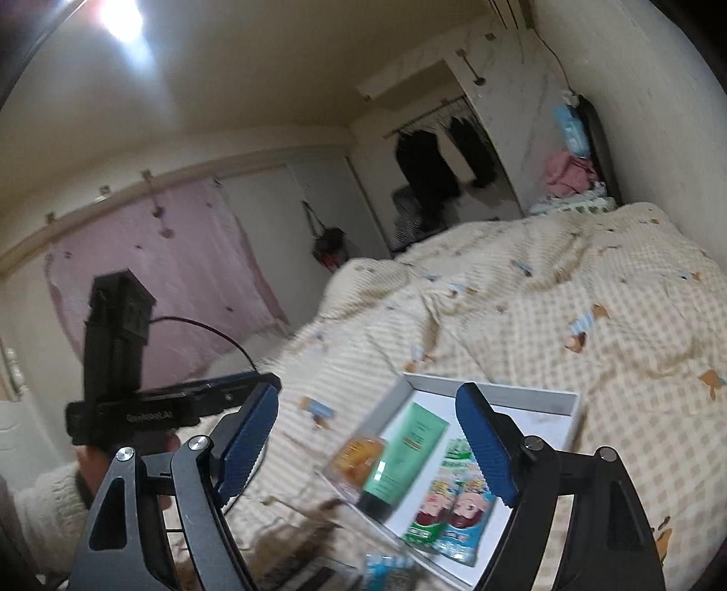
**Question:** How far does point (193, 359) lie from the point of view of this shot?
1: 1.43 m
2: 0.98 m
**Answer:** 1

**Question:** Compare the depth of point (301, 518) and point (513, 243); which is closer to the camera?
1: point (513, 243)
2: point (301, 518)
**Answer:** 2

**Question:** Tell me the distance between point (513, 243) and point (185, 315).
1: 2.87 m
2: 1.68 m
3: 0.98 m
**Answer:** 2

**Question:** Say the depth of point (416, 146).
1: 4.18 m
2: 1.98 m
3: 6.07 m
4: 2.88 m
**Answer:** 2

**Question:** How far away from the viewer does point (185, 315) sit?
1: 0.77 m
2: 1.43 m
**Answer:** 2

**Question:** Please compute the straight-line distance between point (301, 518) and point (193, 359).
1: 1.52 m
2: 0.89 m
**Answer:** 1

